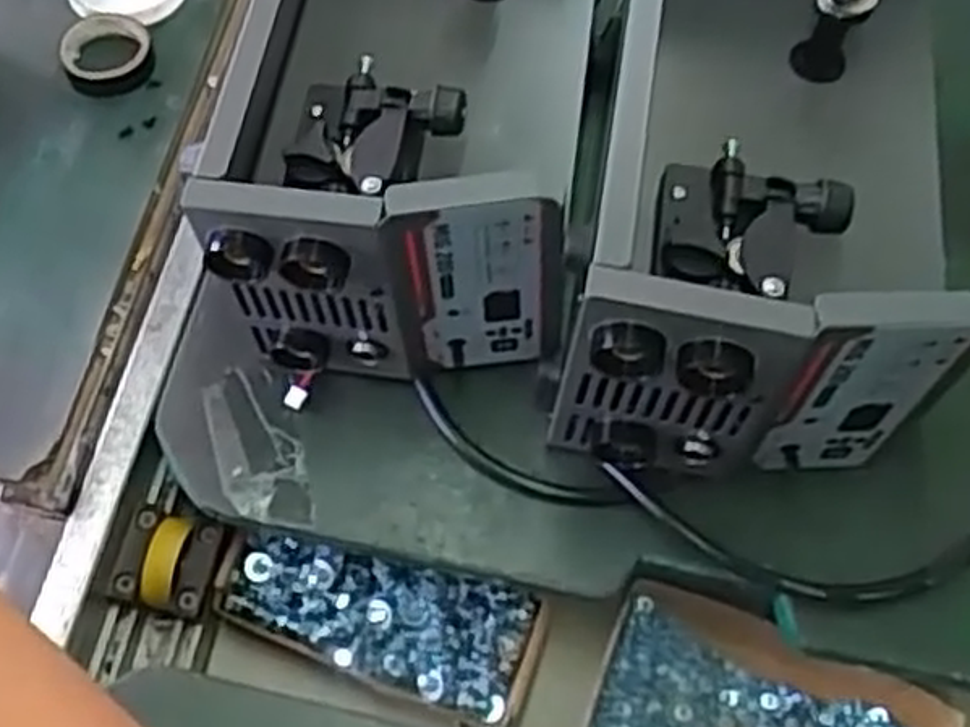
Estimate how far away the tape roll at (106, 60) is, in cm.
75.6
